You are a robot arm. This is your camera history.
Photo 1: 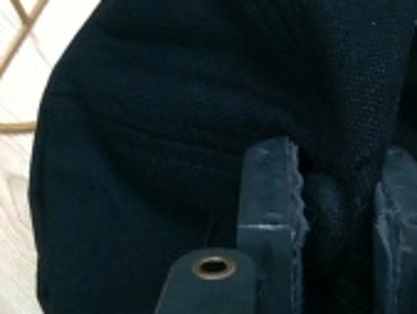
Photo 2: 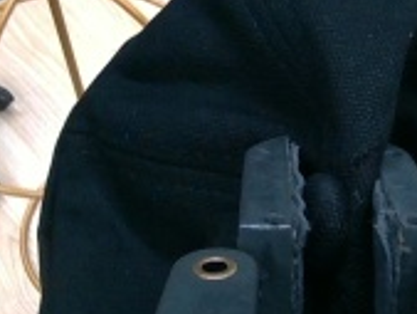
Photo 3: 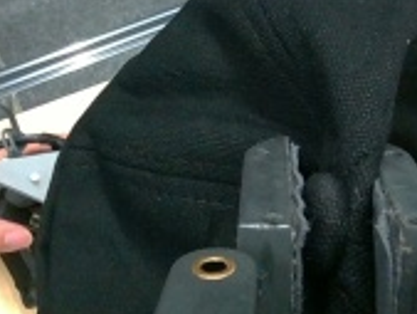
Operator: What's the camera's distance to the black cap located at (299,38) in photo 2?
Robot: 121 millimetres
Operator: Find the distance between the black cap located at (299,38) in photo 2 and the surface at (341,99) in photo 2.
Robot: 24 millimetres
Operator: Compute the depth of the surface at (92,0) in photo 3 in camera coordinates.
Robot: 1584 millimetres
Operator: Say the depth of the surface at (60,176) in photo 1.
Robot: 177 millimetres
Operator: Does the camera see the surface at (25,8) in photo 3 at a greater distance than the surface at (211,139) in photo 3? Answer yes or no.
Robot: Yes
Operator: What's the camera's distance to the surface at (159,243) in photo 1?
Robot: 164 millimetres
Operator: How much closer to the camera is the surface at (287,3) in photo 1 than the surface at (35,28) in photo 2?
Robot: 492 millimetres
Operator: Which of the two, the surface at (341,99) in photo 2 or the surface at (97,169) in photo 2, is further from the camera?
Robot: The surface at (97,169) in photo 2
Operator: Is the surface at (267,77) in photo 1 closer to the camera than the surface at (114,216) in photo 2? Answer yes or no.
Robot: Yes
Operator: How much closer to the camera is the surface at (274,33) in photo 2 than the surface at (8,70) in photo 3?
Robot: 1305 millimetres
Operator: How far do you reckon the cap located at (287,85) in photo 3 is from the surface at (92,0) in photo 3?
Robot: 1554 millimetres
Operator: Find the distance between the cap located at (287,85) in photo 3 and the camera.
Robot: 130 millimetres
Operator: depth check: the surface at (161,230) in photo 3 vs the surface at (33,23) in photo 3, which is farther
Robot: The surface at (33,23) in photo 3
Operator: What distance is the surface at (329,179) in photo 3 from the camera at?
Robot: 103 millimetres
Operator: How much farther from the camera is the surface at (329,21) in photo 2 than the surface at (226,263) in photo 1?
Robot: 39 millimetres
